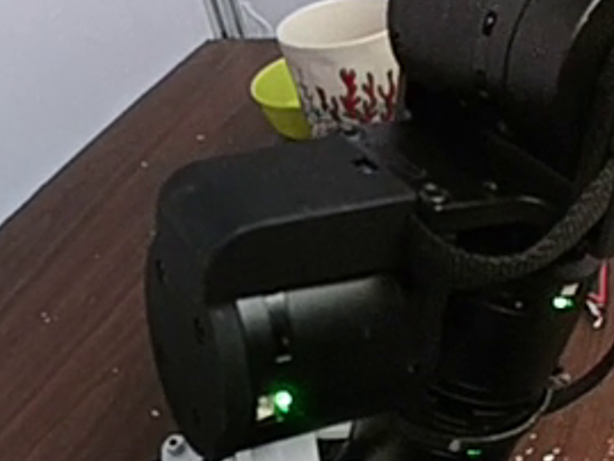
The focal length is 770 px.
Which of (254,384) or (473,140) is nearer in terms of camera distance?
(254,384)

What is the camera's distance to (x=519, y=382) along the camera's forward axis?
0.211 metres

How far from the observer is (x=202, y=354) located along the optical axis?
0.549 ft

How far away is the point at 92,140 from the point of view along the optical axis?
77.0 cm

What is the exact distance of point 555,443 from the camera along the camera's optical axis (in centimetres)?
37.7

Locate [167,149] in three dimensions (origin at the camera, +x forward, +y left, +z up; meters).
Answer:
(0.712, 0.129, 0.077)

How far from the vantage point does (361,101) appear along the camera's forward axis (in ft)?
1.649

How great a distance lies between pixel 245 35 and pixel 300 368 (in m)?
0.848

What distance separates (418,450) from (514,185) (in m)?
0.095

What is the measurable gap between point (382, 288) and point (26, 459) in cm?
34.4

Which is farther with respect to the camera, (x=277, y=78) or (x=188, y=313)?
(x=277, y=78)

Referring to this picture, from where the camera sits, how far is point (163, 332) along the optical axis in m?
0.192

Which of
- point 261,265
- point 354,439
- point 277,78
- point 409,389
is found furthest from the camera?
point 277,78

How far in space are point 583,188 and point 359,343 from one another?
62 mm

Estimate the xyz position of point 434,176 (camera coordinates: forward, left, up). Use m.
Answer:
(0.180, -0.030, 0.013)

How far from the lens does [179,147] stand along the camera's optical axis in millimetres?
712

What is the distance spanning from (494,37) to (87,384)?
39.0 centimetres

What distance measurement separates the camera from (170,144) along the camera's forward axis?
0.722 metres

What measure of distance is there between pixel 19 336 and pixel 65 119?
286mm

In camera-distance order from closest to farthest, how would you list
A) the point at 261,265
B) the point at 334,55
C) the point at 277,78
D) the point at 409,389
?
the point at 261,265 < the point at 409,389 < the point at 334,55 < the point at 277,78

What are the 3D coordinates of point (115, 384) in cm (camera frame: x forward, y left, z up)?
(47.5, 12.3, -9.8)

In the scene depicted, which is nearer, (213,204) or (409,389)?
(213,204)

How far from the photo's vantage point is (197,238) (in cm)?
16.2
